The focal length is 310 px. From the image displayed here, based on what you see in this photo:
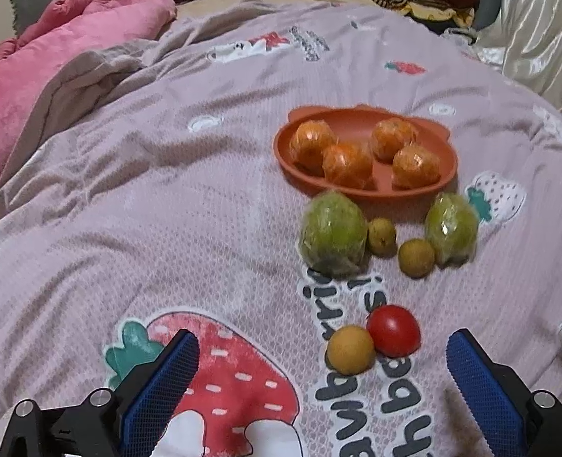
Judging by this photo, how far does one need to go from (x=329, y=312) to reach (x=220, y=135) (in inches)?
7.25

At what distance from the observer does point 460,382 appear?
85 millimetres

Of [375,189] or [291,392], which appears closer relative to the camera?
[291,392]

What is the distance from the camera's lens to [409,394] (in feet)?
0.444

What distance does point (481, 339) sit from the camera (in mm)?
148

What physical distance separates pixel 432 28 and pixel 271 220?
172.5cm

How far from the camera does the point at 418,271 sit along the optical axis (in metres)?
0.191

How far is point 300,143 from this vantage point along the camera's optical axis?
246 millimetres

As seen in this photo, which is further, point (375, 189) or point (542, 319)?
point (375, 189)

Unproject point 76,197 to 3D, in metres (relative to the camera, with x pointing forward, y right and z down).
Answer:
(0.255, -0.201, -0.033)

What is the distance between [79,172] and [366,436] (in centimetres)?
32.3

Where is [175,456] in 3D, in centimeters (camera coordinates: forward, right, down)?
(11.7, -5.7, 11.0)

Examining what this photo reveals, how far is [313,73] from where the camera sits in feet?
1.257

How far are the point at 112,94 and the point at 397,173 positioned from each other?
404 mm

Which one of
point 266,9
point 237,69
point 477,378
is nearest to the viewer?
point 477,378

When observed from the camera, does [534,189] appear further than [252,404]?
Yes

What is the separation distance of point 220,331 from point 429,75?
1.460ft

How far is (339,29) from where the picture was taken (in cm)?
57.1

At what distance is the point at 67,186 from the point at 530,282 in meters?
0.412

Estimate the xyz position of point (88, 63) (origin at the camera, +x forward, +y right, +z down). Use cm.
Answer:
(32.2, -27.1, -22.7)

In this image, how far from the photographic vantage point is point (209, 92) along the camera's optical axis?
33.6 cm

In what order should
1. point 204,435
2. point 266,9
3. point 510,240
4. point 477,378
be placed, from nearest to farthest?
point 477,378 → point 204,435 → point 510,240 → point 266,9

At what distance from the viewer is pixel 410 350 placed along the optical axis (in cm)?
15.1
